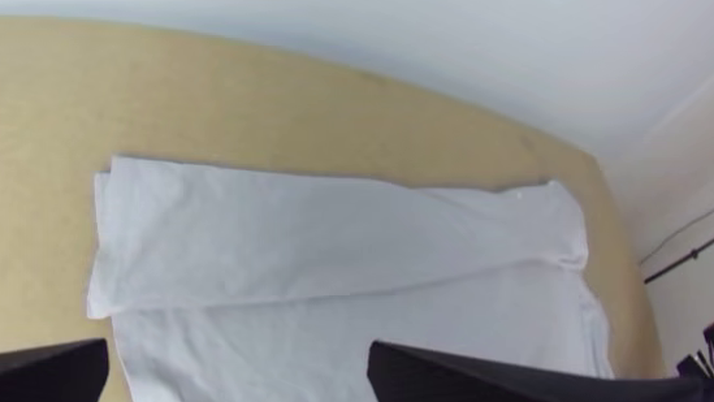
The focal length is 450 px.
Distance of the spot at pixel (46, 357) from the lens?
6.3 cm
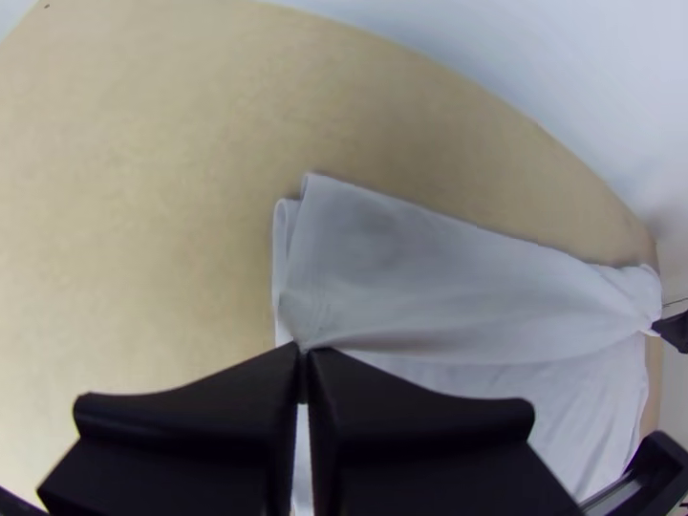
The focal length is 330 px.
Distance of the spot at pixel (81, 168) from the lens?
13.9 cm
